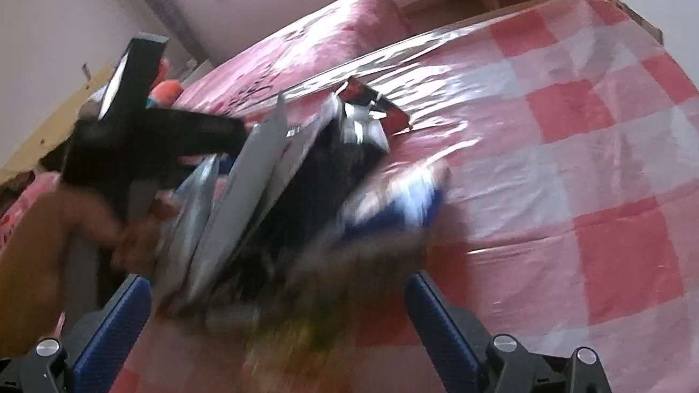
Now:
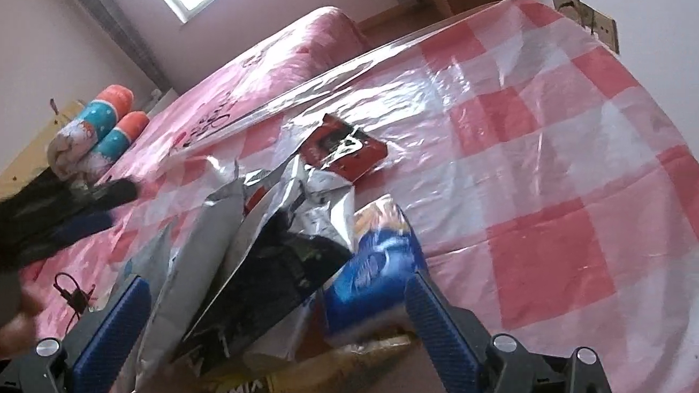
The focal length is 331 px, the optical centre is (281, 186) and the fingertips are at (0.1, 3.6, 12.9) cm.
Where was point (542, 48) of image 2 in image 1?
[612, 46]
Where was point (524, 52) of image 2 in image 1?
[597, 48]
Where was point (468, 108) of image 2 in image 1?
[545, 95]
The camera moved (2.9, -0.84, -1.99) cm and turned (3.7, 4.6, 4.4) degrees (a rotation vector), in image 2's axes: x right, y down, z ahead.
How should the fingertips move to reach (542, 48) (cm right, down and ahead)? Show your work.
Same point in image 1: (612, 46)
Lens distortion: too large to triangulate
Depth ~ 18.2 cm
Right of the camera ~ 20.6 cm
Down from the camera ~ -10.9 cm
Offset = (right, down, depth) - fingertips = (20.6, -10.9, 18.2) - (0.1, 3.6, 12.9) = (20.5, -14.5, 5.3) cm
Would closing now pinch that exact spot? no
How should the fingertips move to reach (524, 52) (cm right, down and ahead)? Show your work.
Same point in image 1: (597, 48)
Lens distortion: too large to triangulate
Depth ~ 19.3 cm
Right of the camera ~ 19.3 cm
Down from the camera ~ -10.6 cm
Offset = (right, down, depth) - fingertips = (19.3, -10.6, 19.3) - (0.1, 3.6, 12.9) = (19.2, -14.2, 6.4) cm
Would closing now pinch that exact spot? no
